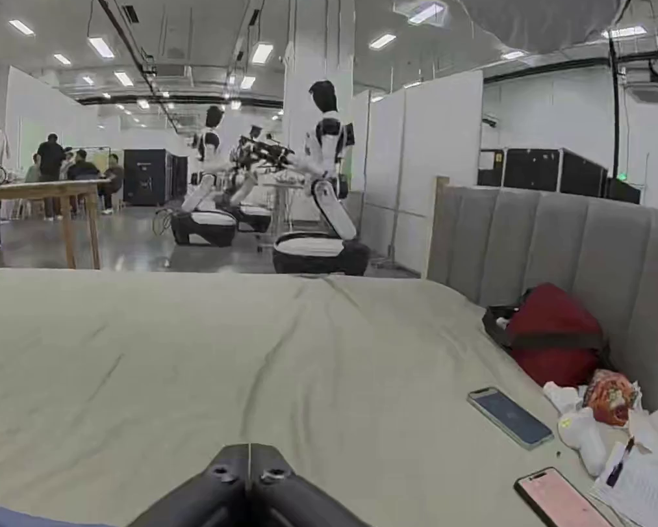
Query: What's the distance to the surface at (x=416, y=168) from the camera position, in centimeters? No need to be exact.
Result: 331 centimeters from the camera.
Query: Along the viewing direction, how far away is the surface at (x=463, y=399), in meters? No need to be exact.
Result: The camera is 0.54 meters from the surface at (x=463, y=399).
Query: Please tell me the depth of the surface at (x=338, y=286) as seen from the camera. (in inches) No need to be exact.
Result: 44 inches from the camera.
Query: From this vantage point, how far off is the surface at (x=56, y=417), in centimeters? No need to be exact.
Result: The depth is 34 centimeters.
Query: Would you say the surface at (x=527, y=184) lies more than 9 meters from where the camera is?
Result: No.
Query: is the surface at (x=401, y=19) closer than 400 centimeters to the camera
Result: No.
